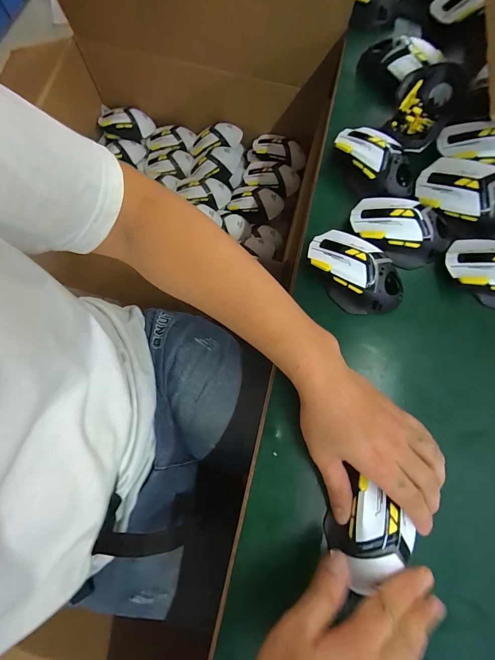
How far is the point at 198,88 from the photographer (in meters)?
0.63

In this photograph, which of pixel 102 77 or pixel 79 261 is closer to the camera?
pixel 79 261

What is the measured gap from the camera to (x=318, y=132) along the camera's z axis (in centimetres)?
51.7

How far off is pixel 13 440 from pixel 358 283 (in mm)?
338

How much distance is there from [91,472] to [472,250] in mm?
463

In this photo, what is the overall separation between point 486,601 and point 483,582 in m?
0.01

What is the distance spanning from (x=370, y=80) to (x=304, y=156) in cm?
27.3

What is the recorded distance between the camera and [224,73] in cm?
58.5

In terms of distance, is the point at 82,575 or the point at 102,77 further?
the point at 102,77

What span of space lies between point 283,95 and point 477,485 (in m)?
0.69

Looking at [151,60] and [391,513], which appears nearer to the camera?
[391,513]

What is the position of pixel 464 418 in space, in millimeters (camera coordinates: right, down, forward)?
(233, 95, 329)

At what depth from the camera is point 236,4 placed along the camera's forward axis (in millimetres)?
473

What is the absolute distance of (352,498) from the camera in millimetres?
288

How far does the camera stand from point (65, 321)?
270mm

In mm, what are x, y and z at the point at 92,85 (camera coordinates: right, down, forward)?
(-326, -514, 644)

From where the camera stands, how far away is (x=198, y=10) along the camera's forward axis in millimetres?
494

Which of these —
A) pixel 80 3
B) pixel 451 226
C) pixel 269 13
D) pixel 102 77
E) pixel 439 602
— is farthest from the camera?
pixel 102 77

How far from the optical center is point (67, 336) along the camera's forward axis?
0.27m

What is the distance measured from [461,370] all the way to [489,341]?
4.5cm

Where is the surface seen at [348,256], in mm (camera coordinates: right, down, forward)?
(111, -80, 336)

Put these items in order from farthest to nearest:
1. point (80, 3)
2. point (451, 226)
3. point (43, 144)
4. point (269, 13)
point (80, 3)
point (269, 13)
point (451, 226)
point (43, 144)

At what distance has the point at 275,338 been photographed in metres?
0.28
